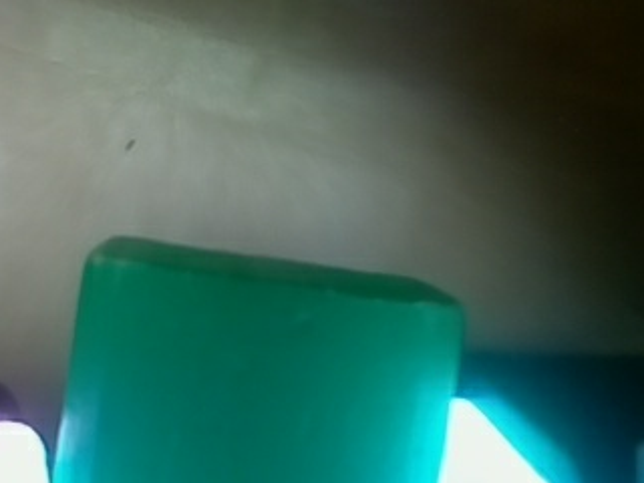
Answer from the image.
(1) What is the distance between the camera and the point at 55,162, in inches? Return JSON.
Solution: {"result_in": 4.2}
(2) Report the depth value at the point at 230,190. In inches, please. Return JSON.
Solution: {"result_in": 4.4}
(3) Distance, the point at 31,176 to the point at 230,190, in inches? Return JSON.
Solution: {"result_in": 1.4}
